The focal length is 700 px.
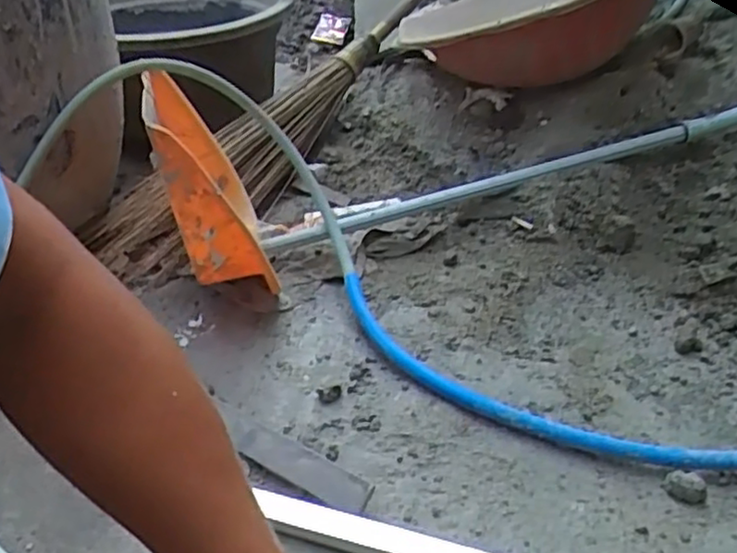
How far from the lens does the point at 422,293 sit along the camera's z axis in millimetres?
906

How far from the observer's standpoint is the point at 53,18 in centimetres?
82.2

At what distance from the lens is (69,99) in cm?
85.4

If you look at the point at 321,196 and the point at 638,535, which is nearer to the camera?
the point at 638,535

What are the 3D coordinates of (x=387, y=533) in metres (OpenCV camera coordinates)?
(0.017, 0.221, 0.606)

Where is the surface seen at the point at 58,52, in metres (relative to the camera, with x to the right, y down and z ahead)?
(-0.373, -0.270, 0.830)

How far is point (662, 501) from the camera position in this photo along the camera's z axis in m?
0.656

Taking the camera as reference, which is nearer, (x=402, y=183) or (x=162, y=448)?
(x=162, y=448)

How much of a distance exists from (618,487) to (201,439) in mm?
472

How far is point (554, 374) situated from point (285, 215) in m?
0.527

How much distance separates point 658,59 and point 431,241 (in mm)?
540

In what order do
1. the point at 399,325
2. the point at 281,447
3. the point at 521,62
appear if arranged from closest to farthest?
the point at 281,447 < the point at 399,325 < the point at 521,62

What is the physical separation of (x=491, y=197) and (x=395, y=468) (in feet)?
1.580

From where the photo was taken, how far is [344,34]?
1.901 meters

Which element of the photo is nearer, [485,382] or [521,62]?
[485,382]

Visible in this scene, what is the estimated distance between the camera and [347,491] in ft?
2.079

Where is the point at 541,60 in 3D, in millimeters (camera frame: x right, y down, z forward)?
(260, -325, 1067)

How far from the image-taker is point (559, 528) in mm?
621

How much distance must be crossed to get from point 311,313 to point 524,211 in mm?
341

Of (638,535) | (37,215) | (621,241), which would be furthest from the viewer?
(621,241)

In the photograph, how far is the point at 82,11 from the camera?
86.1cm

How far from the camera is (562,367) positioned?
0.791m

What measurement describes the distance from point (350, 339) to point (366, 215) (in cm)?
24.2
